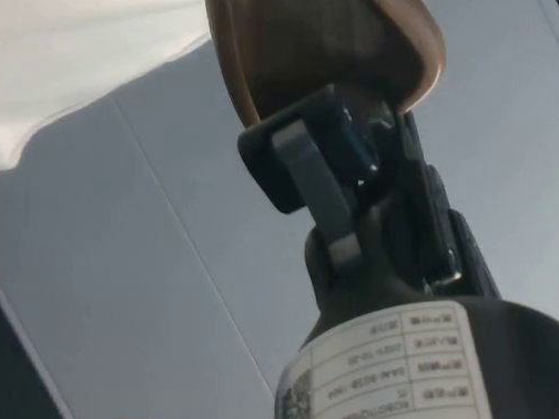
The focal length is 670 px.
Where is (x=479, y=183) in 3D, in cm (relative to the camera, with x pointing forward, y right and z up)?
(127.0, 37.8, 4.9)

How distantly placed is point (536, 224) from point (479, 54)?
1.110ft

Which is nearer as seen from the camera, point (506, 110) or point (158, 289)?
point (506, 110)

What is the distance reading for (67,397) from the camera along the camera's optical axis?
55.26 inches

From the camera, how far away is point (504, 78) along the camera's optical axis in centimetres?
122.7

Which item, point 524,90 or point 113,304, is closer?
point 524,90

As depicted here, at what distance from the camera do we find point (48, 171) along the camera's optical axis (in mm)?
1311

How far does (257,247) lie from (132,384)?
388 mm

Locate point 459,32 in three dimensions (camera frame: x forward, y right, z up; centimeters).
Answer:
(121.5, 32.5, 31.9)

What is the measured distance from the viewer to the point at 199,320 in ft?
4.49

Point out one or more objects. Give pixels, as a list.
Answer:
- brown cup [316, 22]

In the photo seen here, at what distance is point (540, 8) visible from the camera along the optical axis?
120.2cm

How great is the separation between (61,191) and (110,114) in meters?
0.18

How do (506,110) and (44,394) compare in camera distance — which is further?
(44,394)

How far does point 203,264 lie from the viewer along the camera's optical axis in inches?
52.90

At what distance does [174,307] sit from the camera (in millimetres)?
1363

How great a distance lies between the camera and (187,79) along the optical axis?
1265mm

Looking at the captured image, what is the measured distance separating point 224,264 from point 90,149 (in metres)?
0.34
